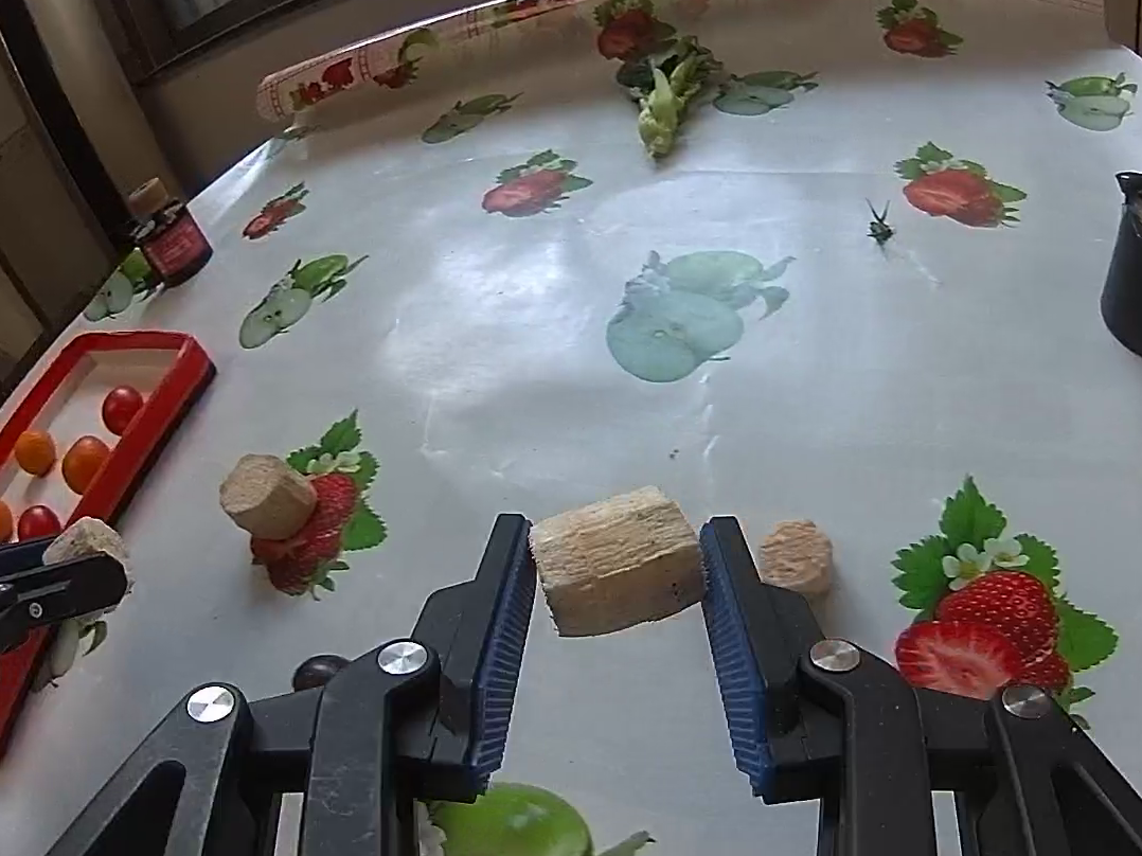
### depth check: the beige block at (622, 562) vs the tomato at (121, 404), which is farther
the tomato

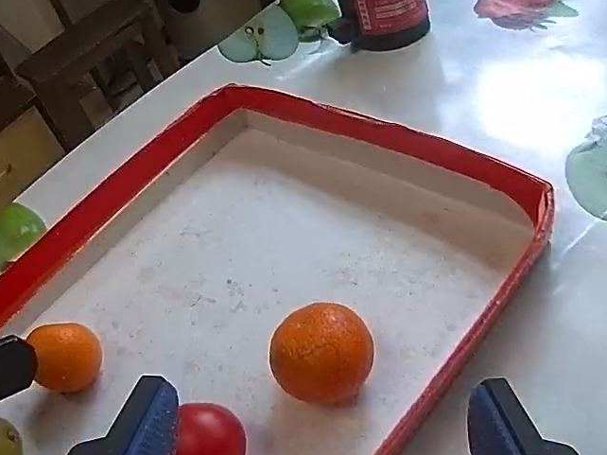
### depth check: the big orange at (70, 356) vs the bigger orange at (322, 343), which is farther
the big orange

